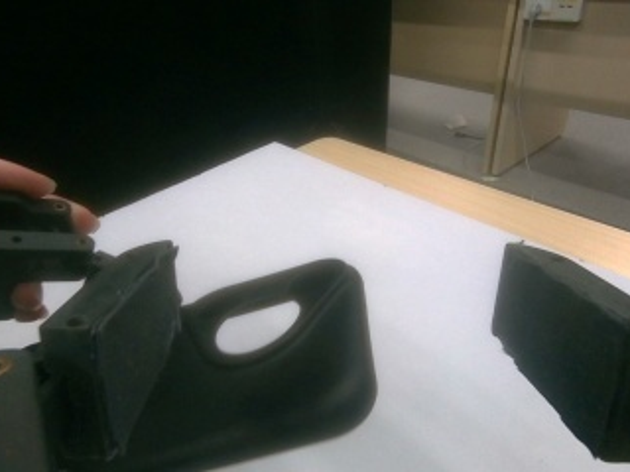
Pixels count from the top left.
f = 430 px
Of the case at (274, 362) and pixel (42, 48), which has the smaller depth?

the case at (274, 362)

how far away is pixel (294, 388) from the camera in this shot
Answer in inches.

around 4.3 inches

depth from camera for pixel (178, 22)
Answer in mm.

around 1149 millimeters

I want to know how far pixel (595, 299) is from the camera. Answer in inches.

around 3.0 inches

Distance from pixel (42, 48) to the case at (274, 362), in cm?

around 108.8 centimeters

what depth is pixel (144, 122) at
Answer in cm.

around 116.8 centimeters

